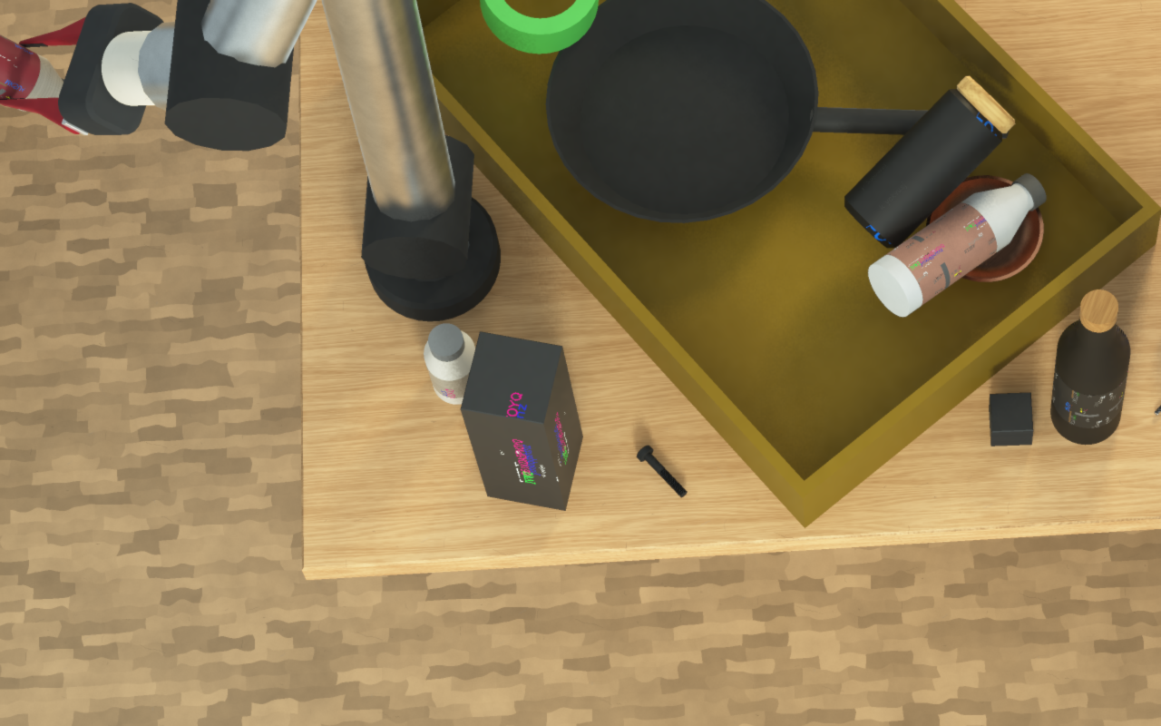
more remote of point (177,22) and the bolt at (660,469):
the bolt at (660,469)
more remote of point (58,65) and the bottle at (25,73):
point (58,65)
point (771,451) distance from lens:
301 centimeters
